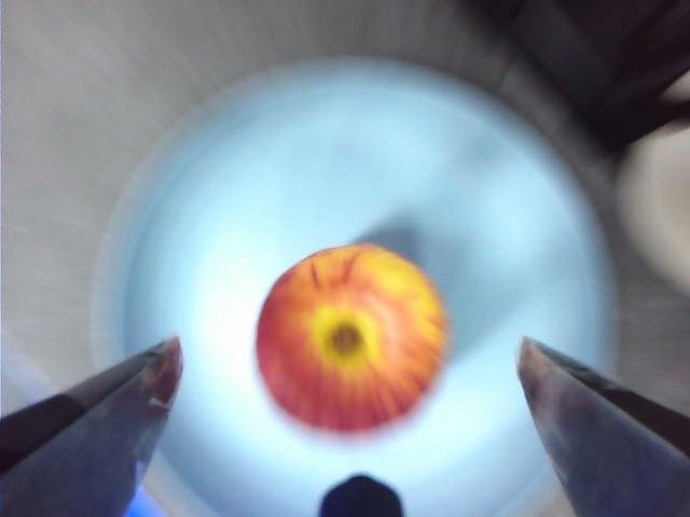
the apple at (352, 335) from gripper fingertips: 1.7 centimeters
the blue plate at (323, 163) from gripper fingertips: 10.4 centimeters
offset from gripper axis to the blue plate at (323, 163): left 1.3 centimeters, up 3.4 centimeters
